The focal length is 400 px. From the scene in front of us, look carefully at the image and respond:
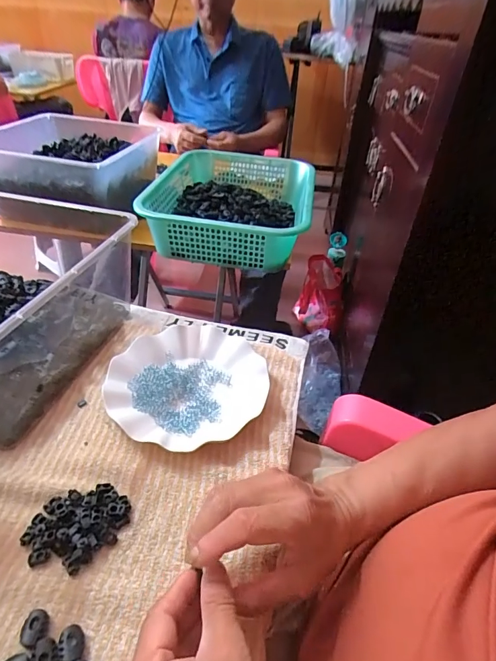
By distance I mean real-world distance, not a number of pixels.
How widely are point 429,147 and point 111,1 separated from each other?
1.86 metres

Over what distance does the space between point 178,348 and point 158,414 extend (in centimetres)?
10.6

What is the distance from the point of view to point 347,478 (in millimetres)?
352

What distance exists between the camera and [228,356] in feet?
1.68

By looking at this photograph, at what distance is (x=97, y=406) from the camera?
1.466 ft

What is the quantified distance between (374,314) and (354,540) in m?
1.09

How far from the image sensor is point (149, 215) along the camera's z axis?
0.64 metres

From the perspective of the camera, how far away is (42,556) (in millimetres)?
324

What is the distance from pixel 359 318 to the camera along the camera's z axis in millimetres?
1321

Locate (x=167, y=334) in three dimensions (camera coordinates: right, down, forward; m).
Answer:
(-0.105, 0.006, 0.520)

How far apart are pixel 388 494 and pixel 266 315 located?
0.94m

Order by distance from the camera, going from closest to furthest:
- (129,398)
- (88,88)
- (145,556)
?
(145,556) → (129,398) → (88,88)

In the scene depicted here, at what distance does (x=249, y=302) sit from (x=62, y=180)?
0.63 metres

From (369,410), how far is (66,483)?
33.2cm

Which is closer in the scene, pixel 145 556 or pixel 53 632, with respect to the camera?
pixel 53 632

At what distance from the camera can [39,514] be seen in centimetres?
34.7

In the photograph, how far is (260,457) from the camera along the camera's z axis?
407 millimetres

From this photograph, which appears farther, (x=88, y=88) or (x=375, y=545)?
(x=88, y=88)

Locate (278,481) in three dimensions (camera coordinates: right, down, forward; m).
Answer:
(0.023, 0.112, 0.293)

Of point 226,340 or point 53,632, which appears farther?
point 226,340

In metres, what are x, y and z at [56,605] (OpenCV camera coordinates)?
(-0.145, 0.208, 0.301)

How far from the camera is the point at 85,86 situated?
1.63m

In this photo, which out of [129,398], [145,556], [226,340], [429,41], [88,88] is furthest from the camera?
[88,88]
